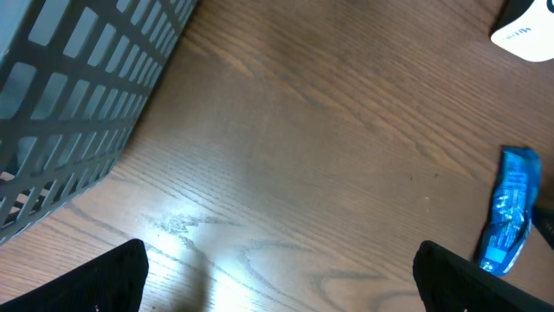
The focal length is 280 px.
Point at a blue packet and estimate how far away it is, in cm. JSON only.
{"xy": [518, 178], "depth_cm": 41.1}
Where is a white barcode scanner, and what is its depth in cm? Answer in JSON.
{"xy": [524, 34], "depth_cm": 35.8}
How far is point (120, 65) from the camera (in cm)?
19.8
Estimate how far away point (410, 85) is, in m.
0.39
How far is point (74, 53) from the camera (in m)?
0.14
